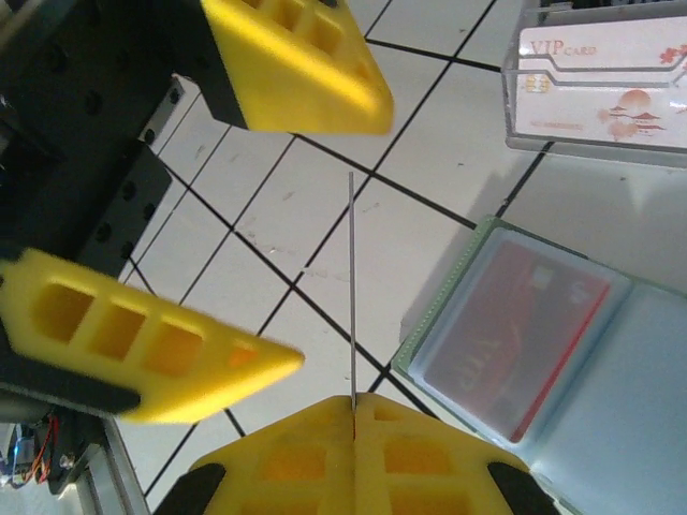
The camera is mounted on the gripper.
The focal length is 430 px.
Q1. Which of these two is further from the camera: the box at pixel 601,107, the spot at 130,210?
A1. The box at pixel 601,107 is more distant.

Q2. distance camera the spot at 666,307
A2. The camera is 17 centimeters from the spot at 666,307.

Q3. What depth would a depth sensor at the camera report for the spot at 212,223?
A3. Somewhere near 39 centimeters.

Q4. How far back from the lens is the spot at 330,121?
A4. Estimated at 14 centimeters.

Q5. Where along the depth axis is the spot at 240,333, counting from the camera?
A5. I'd say 9 centimeters.

